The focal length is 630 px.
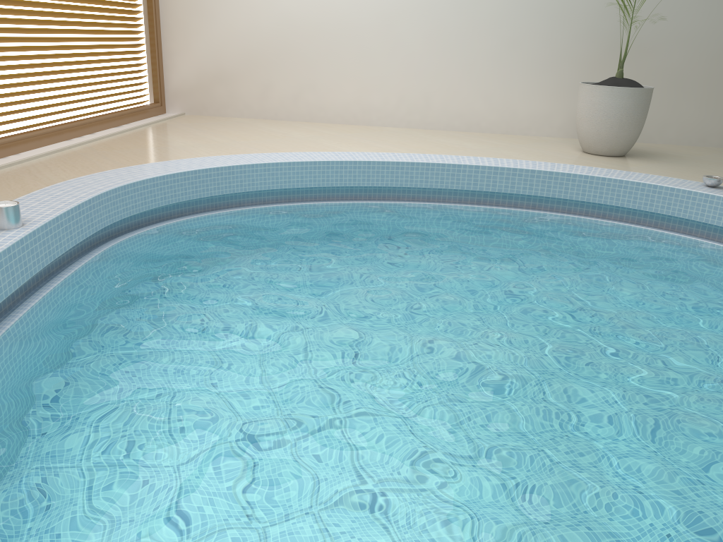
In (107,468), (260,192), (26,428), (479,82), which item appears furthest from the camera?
(479,82)

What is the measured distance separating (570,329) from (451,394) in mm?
887

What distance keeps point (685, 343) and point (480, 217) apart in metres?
2.06

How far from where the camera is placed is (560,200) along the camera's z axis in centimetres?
491

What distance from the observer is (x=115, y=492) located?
177cm

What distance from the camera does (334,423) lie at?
83.6 inches

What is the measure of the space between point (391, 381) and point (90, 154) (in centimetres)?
364

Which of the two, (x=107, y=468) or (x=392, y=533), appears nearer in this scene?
(x=392, y=533)

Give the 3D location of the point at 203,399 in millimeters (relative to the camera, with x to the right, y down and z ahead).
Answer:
(-562, 457, 2231)

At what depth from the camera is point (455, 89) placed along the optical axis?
695 centimetres

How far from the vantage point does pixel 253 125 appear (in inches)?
269

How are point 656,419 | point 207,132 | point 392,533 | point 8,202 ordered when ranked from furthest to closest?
point 207,132, point 8,202, point 656,419, point 392,533

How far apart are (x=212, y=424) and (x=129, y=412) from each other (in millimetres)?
297

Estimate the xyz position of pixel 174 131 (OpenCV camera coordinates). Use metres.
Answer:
(-1.85, -1.38, 6.19)

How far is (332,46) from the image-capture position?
22.8 feet

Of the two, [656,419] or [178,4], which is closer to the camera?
[656,419]

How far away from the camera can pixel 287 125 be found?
274 inches

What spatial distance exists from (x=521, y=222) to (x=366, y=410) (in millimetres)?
2784

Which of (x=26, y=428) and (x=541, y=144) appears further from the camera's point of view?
(x=541, y=144)

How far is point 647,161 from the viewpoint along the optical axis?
581cm

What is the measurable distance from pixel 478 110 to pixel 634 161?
1.91 metres

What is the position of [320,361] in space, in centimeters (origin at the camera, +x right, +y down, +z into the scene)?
(-17, 37, 252)

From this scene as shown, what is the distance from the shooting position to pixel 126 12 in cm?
682
